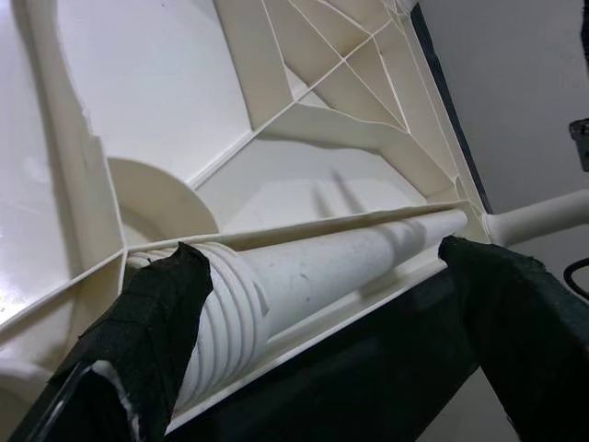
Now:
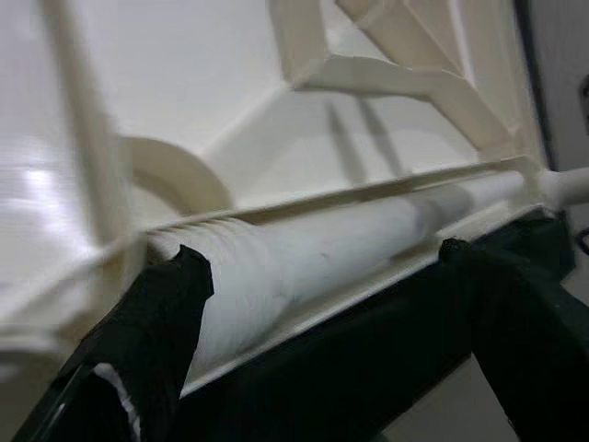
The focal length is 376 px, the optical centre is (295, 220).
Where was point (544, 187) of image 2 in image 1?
[487, 228]
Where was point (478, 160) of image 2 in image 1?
[427, 204]
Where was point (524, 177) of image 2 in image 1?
[468, 218]
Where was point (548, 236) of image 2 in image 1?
hidden
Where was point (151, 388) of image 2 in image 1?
on the gripper
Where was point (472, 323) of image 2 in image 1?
on the gripper
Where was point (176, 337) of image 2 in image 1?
on the gripper
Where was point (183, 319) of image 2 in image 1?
on the gripper
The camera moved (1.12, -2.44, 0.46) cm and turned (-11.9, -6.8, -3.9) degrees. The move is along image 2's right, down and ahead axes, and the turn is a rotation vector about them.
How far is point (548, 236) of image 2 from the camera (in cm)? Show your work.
Same point in image 1: hidden, so can't triangulate
Estimated depth ≈ 43.0 cm
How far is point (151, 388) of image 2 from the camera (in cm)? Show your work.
Same point in image 1: it moves with the camera, so can't triangulate
Estimated depth ≈ 6.7 cm
